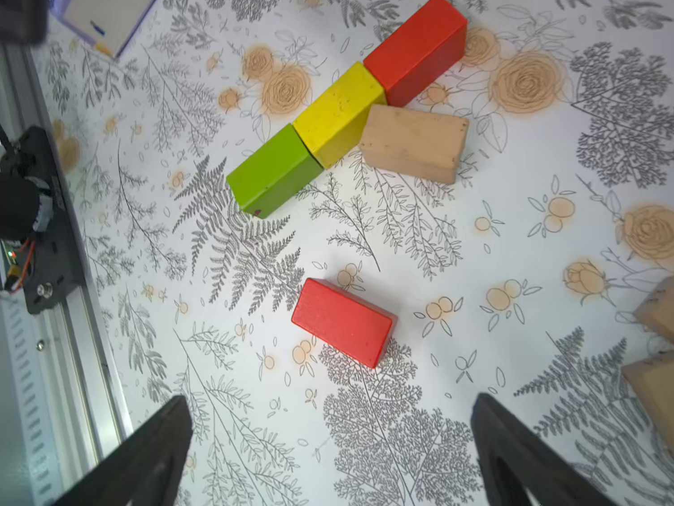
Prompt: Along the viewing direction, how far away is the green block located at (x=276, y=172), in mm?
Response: Approx. 217 millimeters.

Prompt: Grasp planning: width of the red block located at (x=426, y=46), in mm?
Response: Approx. 41 millimeters.

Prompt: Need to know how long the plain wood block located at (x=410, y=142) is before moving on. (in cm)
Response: Approx. 6.2 centimeters.

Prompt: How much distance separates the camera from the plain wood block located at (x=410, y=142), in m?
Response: Approx. 0.187 meters.

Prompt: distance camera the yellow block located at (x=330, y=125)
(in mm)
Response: Approx. 210 millimeters.

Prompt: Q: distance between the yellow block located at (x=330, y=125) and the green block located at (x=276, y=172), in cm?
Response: Approx. 4.9 centimeters.

